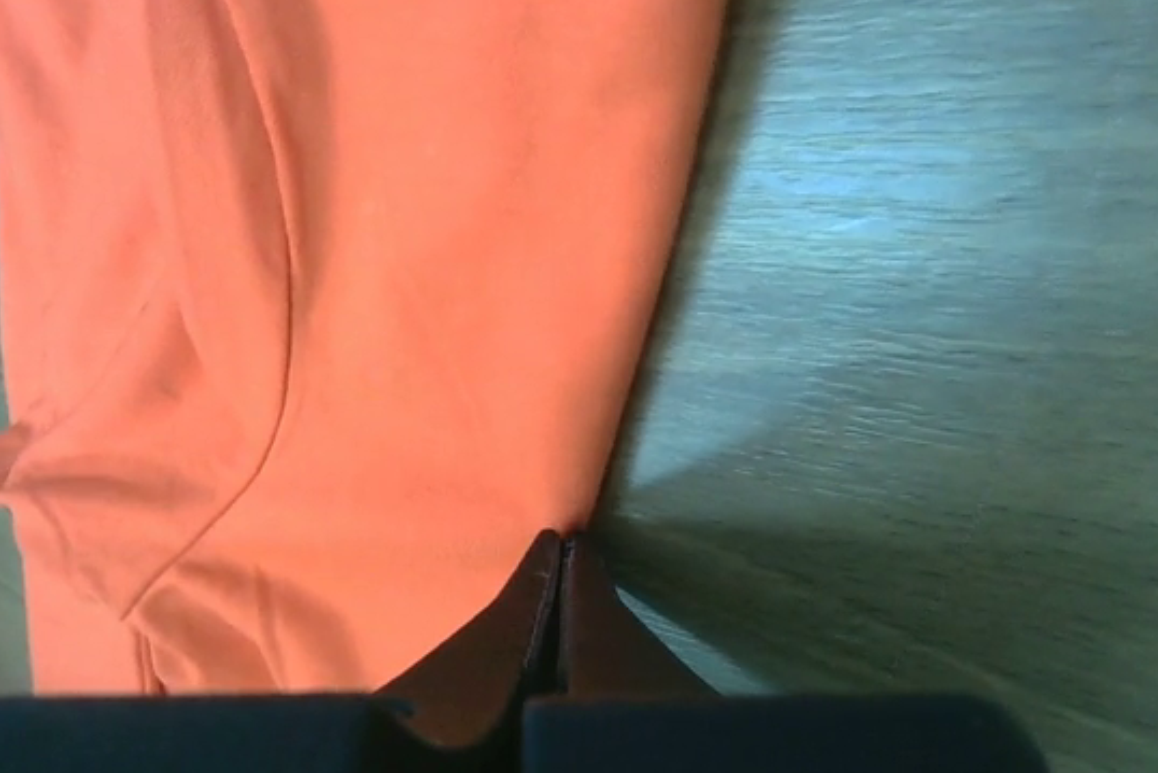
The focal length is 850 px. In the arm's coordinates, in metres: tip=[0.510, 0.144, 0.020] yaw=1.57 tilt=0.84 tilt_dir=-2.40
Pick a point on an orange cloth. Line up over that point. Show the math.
Orange cloth: pixel (343, 177)
Spot straight below the gripper: (565, 551)
Offset right in the image ≈ -0.048 m
Offset up in the image ≈ 0.064 m
Image right, in the arm's axes = (cos(yaw), sin(yaw)) = (cos(1.57), sin(1.57)) = (0.001, 1.000)
Image up, in the arm's axes = (-sin(yaw), cos(yaw)) = (-1.000, 0.001)
Move = offset right * image right + offset up * image up = -0.048 * (0.001, 1.000) + 0.064 * (-1.000, 0.001) = (-0.064, -0.048) m
New position = tip + move = (0.510, 0.144) + (-0.064, -0.048) = (0.446, 0.096) m
Length of the move = sqrt((-0.064)^2 + (-0.048)^2) = 0.080 m
Lined up to begin with (within 0.02 m)? 0.080 >= 0.02, so no
